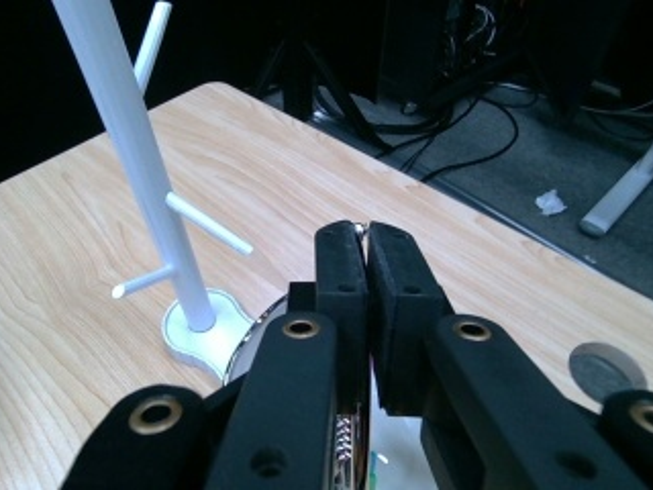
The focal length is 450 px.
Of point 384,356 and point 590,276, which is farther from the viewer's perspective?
point 590,276

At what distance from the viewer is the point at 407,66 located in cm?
157.1

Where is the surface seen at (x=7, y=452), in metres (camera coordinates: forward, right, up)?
(0.285, -0.208, -0.135)

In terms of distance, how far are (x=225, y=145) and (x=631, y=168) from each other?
1433 mm

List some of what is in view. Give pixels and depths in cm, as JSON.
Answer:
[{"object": "small grey disc", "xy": [603, 370], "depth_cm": 32.6}, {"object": "stand", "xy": [131, 154], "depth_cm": 21.2}]

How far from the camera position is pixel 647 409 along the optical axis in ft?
0.185

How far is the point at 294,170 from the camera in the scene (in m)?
0.467

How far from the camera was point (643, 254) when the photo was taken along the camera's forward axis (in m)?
1.234

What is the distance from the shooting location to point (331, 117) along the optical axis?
1.652 metres

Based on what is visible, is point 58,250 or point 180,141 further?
point 180,141

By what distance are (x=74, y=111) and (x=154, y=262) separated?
30.43 inches

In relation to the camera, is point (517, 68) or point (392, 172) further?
point (517, 68)

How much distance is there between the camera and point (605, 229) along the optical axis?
1252mm

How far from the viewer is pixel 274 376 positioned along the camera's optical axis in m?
0.061

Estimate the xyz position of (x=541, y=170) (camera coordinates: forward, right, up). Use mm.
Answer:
(1479, 718, 249)

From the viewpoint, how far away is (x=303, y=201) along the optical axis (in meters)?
0.435

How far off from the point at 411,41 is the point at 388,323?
1607 millimetres

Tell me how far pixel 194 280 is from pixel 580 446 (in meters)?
0.266
